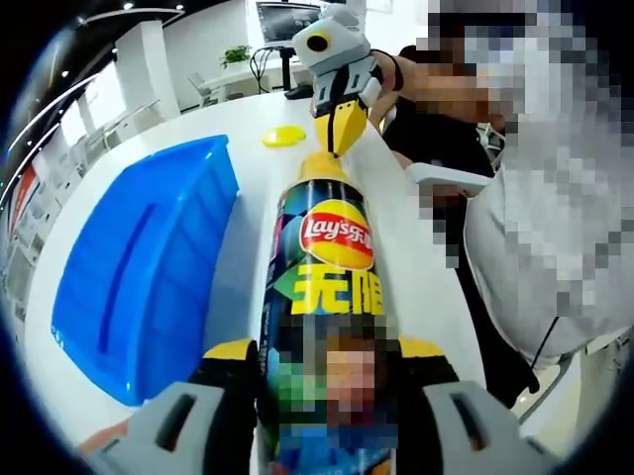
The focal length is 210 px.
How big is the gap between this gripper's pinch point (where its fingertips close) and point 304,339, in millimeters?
52

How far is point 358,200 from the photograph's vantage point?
127 millimetres

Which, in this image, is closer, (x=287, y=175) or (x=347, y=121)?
(x=347, y=121)

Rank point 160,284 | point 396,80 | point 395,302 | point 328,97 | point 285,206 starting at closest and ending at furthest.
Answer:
point 160,284, point 285,206, point 395,302, point 328,97, point 396,80

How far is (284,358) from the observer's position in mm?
71

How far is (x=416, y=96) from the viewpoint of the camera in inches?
10.33

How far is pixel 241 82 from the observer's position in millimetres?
1812

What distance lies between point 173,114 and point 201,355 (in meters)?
4.304

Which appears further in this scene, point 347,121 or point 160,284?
point 347,121

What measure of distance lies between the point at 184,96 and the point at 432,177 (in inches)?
193.35

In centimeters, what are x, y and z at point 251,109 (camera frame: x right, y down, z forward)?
(-18.8, -34.4, 43.9)

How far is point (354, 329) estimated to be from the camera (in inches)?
3.07

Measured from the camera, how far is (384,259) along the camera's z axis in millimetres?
171

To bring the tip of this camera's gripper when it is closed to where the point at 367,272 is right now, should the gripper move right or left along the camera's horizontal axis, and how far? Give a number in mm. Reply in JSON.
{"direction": "right", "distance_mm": 23}

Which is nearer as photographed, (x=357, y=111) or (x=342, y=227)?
(x=342, y=227)

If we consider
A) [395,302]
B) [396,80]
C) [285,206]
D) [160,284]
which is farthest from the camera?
[396,80]

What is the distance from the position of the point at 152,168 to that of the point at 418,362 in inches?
11.72

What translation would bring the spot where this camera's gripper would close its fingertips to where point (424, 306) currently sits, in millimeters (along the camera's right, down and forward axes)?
(81, 0, 20)

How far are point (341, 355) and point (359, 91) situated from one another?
20.8cm

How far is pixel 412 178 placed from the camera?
40.7cm

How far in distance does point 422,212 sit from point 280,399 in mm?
210

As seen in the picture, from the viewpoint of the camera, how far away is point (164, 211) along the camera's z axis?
20.8cm

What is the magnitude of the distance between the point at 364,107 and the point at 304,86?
0.445 m

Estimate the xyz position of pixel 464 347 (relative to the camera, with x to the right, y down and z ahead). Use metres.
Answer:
(0.109, 0.083, 0.120)

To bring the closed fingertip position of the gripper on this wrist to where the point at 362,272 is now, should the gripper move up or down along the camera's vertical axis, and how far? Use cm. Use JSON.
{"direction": "up", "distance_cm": 3.6}

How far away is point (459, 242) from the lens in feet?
0.932

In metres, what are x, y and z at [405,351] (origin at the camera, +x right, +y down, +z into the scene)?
(0.037, 0.050, 0.081)
